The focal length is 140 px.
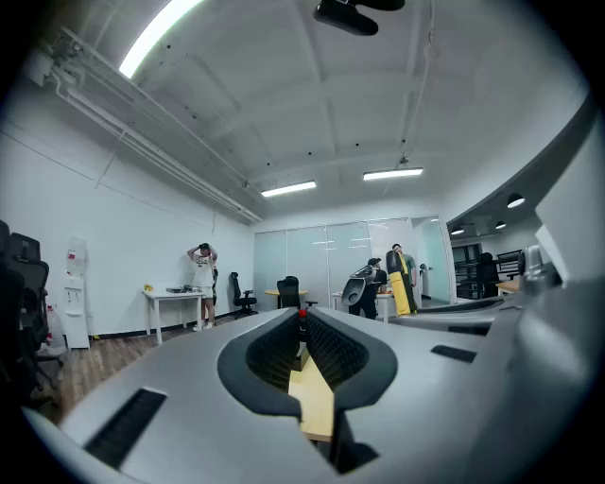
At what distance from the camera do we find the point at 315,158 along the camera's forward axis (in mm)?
2997

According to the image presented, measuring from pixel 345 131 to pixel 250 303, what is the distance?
178.36 inches

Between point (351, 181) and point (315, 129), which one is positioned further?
point (351, 181)

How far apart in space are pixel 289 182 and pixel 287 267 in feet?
7.619

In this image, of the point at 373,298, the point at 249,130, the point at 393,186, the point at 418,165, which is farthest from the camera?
the point at 393,186

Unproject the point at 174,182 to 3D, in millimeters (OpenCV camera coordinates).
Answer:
(-2453, -1095, 2085)

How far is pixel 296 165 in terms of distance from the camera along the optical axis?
3094 mm

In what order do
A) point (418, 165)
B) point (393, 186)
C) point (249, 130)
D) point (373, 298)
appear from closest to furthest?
point (373, 298), point (249, 130), point (418, 165), point (393, 186)

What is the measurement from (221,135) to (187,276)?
2916mm

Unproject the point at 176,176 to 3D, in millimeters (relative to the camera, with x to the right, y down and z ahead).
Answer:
(-2140, -1082, 1836)

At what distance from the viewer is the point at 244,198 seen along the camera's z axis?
12.759 feet

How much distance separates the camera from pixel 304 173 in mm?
3515

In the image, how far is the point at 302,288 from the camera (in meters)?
3.512

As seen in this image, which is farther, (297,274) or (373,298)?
(297,274)

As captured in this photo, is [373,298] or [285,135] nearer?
[373,298]

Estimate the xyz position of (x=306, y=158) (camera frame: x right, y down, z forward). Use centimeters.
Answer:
(9.4, -190.3, 306.2)

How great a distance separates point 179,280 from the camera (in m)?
2.085

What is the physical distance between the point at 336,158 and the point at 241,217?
3049 mm

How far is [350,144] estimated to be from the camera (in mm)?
2725

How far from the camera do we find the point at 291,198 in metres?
4.198

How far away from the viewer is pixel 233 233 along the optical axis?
12.004 feet

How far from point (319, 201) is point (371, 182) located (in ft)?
5.192

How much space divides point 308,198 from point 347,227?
54.82 inches
